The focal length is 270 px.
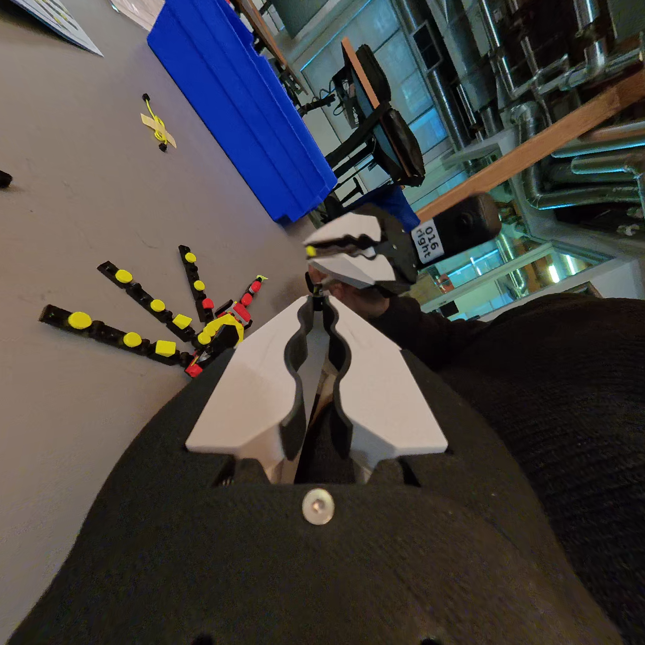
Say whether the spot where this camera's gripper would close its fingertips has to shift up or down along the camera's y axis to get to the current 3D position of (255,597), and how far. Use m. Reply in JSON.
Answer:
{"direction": "down", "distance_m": 0.055}

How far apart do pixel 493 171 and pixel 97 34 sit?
2938mm

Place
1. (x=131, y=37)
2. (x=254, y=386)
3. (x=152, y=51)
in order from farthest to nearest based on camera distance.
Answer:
(x=152, y=51) > (x=131, y=37) > (x=254, y=386)

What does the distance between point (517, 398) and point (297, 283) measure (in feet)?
0.949

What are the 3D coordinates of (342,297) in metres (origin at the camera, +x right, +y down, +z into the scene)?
(0.023, -0.028, 0.304)

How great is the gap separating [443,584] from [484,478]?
0.081 feet

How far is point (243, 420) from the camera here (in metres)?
0.070

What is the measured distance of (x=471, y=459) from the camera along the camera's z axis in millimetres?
62

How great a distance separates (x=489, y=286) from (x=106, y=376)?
5815mm

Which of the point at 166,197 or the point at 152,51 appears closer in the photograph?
the point at 166,197

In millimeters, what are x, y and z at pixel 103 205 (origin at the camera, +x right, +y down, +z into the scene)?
(-146, -78, 180)

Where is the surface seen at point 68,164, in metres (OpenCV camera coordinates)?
(-0.162, -0.101, 0.173)

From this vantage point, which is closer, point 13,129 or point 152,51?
point 13,129

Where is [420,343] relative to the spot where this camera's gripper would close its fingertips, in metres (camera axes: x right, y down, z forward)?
(0.142, 0.044, 0.241)

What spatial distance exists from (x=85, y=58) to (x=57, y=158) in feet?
0.489

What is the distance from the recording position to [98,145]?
201 mm

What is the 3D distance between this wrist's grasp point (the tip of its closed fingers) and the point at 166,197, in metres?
0.189

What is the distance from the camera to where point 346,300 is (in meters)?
0.313

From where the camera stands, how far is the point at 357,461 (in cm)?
7.7

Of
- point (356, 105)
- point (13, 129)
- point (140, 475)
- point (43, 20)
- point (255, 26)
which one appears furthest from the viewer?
point (255, 26)

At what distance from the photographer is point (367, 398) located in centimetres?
7.6

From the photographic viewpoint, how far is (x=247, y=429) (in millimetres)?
68

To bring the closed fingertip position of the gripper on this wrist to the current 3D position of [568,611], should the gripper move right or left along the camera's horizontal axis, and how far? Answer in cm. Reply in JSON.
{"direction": "right", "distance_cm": 3.8}

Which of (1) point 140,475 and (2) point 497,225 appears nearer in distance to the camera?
(1) point 140,475

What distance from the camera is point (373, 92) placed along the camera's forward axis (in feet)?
4.447

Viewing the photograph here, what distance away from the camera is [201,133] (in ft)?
1.176

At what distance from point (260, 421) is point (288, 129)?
406 mm
